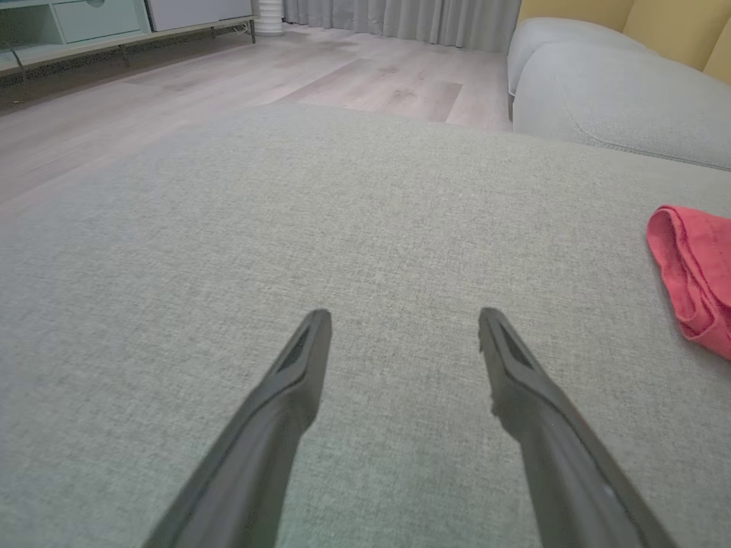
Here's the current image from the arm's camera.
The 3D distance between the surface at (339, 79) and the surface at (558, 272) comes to two hundred six centimetres.
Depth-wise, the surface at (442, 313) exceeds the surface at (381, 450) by four centimetres.
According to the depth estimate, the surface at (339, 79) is one hundred ninety-eight centimetres from the camera.
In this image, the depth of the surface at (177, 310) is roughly eighteen centimetres.
